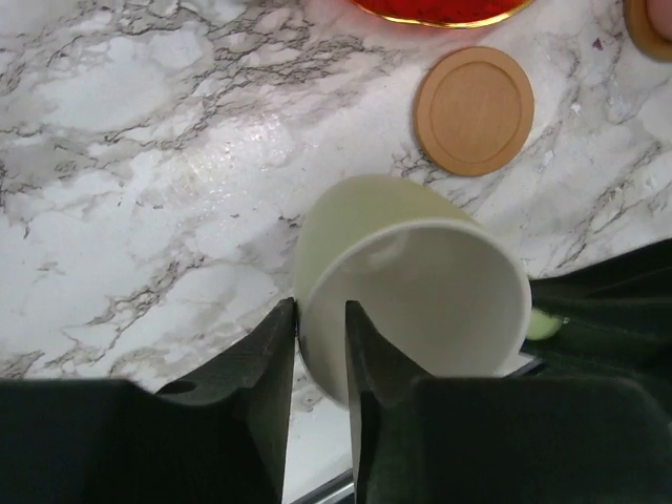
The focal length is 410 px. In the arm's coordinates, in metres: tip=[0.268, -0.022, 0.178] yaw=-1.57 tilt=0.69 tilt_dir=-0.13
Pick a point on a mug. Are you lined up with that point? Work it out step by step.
Mug: pixel (456, 312)
Going straight down, the gripper lands at: (320, 309)
Offset right in the image ≈ 0.061 m
Offset up in the image ≈ -0.011 m
Image right, in the arm's axes = (cos(yaw), sin(yaw)) = (cos(-1.57), sin(-1.57)) = (0.001, -1.000)
Image up, in the arm's axes = (-sin(yaw), cos(yaw)) = (1.000, 0.001)
Move = offset right * image right + offset up * image up = 0.061 * (0.001, -1.000) + (-0.011) * (1.000, 0.001) = (-0.011, -0.061) m
Goal = tip + move = (0.268, -0.022) + (-0.011, -0.061) = (0.257, -0.083) m
Length of the move = sqrt((-0.011)^2 + (-0.061)^2) = 0.062 m
Lined up (within 0.02 m)? 0.062 >= 0.02, so no
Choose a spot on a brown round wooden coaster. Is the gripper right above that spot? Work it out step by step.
Brown round wooden coaster: pixel (475, 105)
Going straight down, the gripper lands at: (320, 309)
Offset right in the image ≈ 0.122 m
Offset up in the image ≈ 0.098 m
Image right, in the arm's axes = (cos(yaw), sin(yaw)) = (cos(-1.57), sin(-1.57)) = (0.001, -1.000)
Image up, in the arm's axes = (-sin(yaw), cos(yaw)) = (1.000, 0.001)
Move = offset right * image right + offset up * image up = 0.122 * (0.001, -1.000) + 0.098 * (1.000, 0.001) = (0.098, -0.122) m
Goal = tip + move = (0.268, -0.022) + (0.098, -0.122) = (0.366, -0.144) m
Length of the move = sqrt(0.098^2 + (-0.122)^2) = 0.156 m
Lined up (within 0.02 m)? 0.156 >= 0.02, so no
